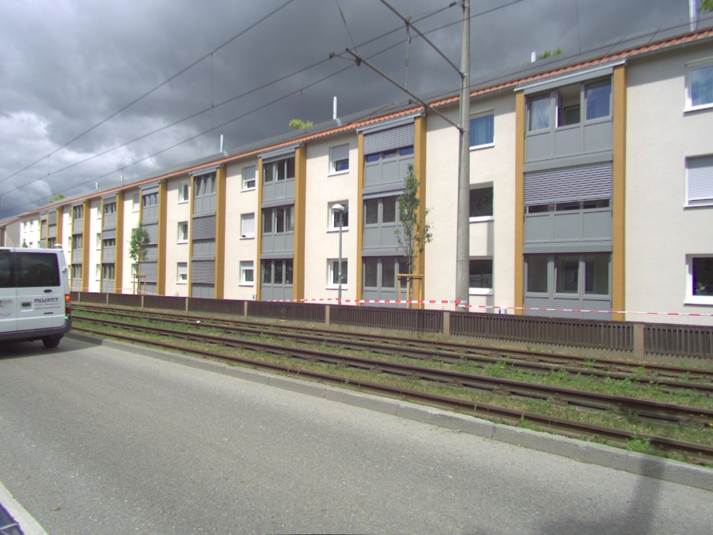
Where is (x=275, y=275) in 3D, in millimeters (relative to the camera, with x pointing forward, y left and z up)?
(22990, 4262, -407)

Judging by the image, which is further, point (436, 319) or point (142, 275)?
point (142, 275)

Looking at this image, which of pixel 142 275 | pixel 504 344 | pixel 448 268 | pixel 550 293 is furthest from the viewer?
pixel 142 275

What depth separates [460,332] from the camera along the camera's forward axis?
11.2 m

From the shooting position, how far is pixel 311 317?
14.2 metres

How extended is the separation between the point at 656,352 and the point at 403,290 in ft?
32.9

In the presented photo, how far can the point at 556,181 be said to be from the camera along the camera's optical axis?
14699 mm

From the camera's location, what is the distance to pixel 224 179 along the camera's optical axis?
2608cm

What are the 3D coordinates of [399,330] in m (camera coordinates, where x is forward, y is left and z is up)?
(12.27, -1.16, -1.66)

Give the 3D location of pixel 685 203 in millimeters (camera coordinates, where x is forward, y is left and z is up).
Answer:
(13160, -9176, 1746)

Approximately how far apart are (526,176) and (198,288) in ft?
65.5

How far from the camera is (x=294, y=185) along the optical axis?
21.9 m

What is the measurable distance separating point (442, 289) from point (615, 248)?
594cm

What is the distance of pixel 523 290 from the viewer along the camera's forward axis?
1525 centimetres

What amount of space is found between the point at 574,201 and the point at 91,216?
39.0 meters

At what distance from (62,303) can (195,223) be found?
2030cm

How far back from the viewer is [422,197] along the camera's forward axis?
17.9 metres

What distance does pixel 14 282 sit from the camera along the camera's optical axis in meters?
7.78

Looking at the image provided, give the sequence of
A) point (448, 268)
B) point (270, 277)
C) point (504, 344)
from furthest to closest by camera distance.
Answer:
point (270, 277)
point (448, 268)
point (504, 344)

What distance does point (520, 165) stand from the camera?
1536 cm

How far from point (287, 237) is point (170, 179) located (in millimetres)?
12061

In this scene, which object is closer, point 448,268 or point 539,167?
point 539,167
